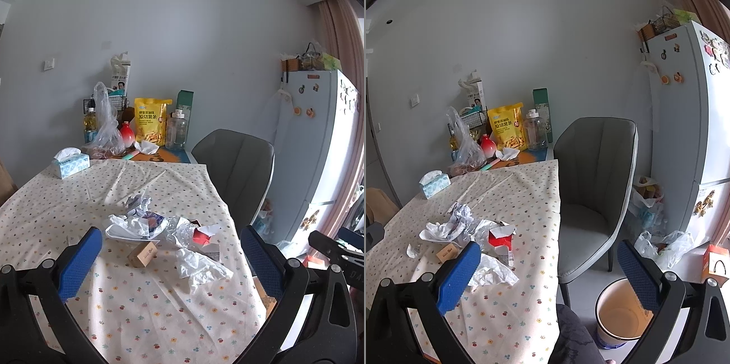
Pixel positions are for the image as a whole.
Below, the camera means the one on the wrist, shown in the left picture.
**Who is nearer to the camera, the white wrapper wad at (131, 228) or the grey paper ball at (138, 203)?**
The white wrapper wad is closer to the camera.

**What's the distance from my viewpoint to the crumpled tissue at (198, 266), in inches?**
That's 10.5 inches.

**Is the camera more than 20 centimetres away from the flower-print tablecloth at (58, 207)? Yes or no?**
yes

